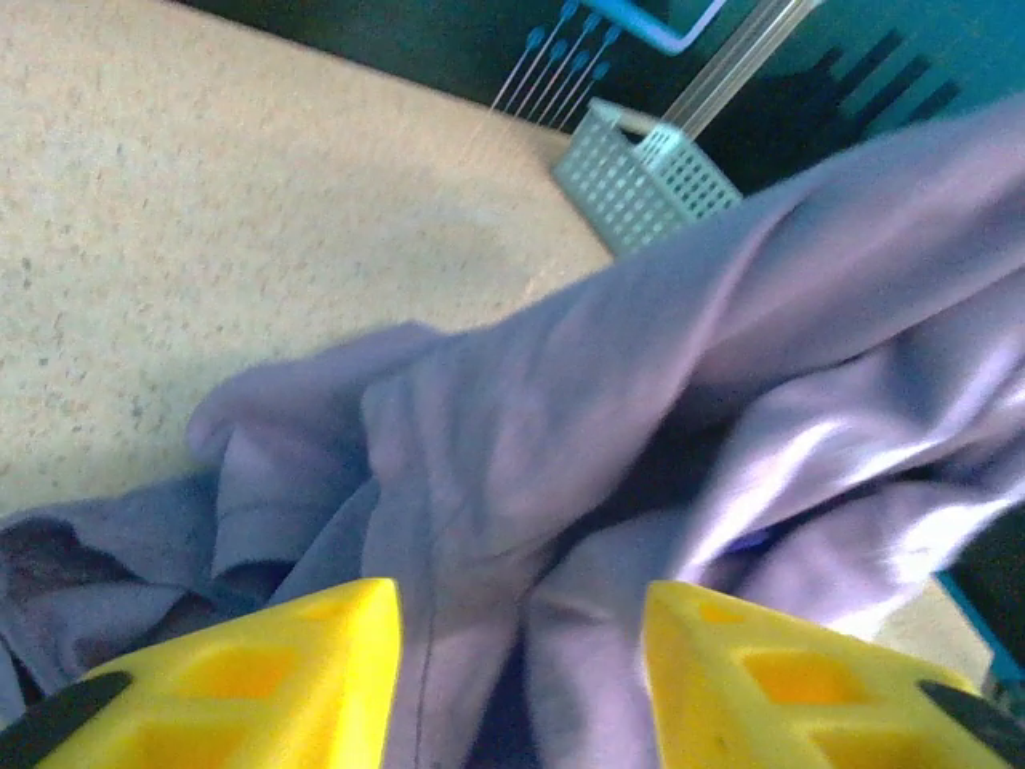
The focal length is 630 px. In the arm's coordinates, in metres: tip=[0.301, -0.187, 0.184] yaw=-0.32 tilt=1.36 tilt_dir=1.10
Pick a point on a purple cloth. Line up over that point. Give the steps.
Purple cloth: pixel (771, 412)
Spot straight below the gripper: below the picture
Offset right in the picture: about 0.031 m
Offset up in the picture: about 0.033 m
Picture right, in the arm's axes = (cos(yaw), sin(yaw)) = (cos(-0.32), sin(-0.32)) = (0.949, -0.315)
Picture up, in the arm's axes = (-sin(yaw), cos(yaw)) = (0.315, 0.949)
Move = offset right * picture right + offset up * picture up = 0.031 * (0.949, -0.315) + 0.033 * (0.315, 0.949) = (0.040, 0.022) m
Goal = tip + move = (0.301, -0.187) + (0.040, 0.022) = (0.341, -0.165) m
Distance to move = sqrt(0.040^2 + 0.022^2) = 0.046 m
Lined up before moving (within 0.02 m)? 0.046 >= 0.02, so no
